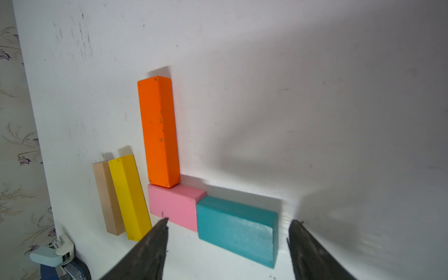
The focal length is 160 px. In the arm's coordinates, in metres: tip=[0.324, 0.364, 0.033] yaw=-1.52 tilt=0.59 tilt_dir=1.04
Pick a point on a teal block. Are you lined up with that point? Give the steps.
Teal block: at (236, 227)
Spot straight below the gripper: (238, 221)
Offset right in the image ≈ -0.001 m
Offset up in the image ≈ -0.006 m
Image right, in the arm's axes = (cos(yaw), sin(yaw)) = (cos(-1.52), sin(-1.52)) = (0.051, -0.999)
Image up, in the arm's axes = (-sin(yaw), cos(yaw)) = (0.999, 0.051)
Move = offset right × image right + offset up × image up = -0.001 × (0.051, -0.999) + (-0.006) × (0.999, 0.051) = (-0.006, 0.001) m
Goal = tip + move = (0.324, 0.364) + (-0.006, 0.001) = (0.318, 0.365) m
Length of the move = √((-0.006)² + 0.001²) = 0.006 m
Lined up (within 0.02 m)? 0.006 < 0.02, so yes
